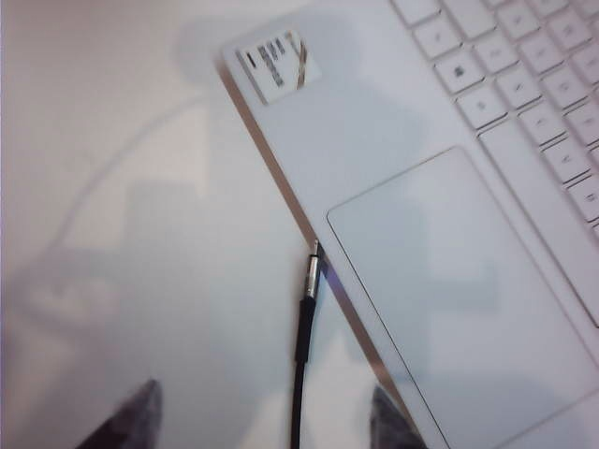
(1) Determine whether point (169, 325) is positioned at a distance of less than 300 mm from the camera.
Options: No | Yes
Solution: Yes
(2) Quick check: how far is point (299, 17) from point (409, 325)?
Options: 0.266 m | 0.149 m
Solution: 0.149 m
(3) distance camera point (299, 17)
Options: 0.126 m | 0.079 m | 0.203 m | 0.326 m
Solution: 0.203 m
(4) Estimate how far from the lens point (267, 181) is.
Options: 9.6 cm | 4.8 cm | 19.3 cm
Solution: 19.3 cm
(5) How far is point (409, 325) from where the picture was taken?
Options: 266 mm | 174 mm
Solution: 174 mm
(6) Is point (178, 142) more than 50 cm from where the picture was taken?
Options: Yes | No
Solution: No
